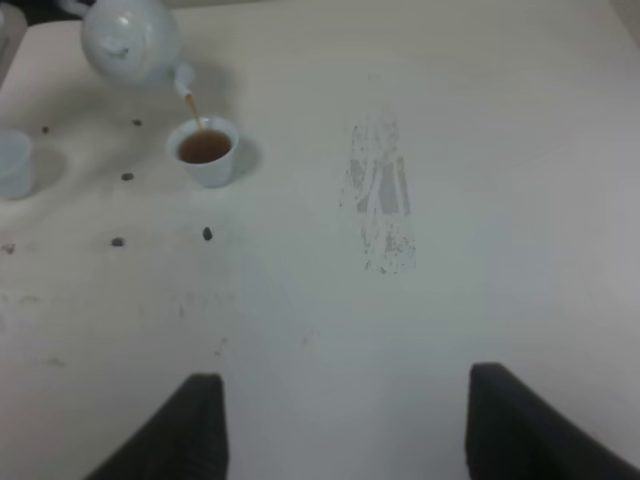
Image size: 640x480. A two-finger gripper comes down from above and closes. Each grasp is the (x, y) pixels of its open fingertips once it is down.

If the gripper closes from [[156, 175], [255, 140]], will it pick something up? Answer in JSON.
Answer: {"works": true}

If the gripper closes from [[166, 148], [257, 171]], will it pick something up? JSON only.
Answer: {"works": true}

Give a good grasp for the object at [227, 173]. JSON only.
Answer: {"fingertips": [[161, 173], [255, 149]]}

